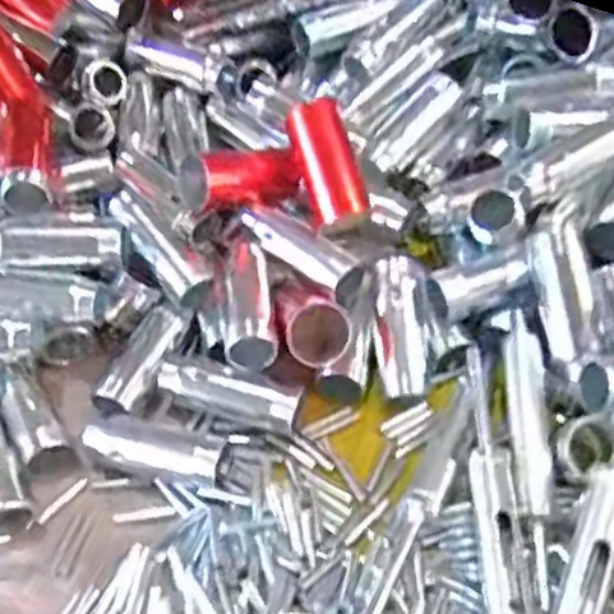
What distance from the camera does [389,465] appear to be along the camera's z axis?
1.211 ft

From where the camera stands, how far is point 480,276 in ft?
1.28

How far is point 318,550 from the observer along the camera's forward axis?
0.33 metres

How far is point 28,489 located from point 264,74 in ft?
0.92

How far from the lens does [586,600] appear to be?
0.30 m

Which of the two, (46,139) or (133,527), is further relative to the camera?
(46,139)

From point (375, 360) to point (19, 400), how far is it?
0.18m

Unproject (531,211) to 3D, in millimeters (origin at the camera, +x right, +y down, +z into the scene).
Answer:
(112, -47, 410)

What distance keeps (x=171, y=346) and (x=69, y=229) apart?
84 millimetres

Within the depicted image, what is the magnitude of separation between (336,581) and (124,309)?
18.1cm

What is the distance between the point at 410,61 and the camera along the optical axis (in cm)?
47.1

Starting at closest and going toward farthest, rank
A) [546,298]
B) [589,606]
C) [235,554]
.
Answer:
[589,606] < [235,554] < [546,298]

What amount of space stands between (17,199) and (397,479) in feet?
0.77

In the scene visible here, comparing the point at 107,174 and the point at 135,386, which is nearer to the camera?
the point at 135,386

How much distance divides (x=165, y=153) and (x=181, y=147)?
0.01 metres

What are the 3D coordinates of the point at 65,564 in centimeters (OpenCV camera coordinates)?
(-10.5, 11.2, 33.4)

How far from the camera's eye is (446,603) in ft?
1.05

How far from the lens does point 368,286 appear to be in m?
0.41

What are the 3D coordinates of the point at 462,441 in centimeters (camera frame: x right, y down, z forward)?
(7.1, 6.1, 36.5)

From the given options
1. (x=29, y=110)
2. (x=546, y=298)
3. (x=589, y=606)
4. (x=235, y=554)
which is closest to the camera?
(x=589, y=606)

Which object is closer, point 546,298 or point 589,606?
point 589,606

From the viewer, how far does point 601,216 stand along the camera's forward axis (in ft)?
1.38

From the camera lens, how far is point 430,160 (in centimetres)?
45.4
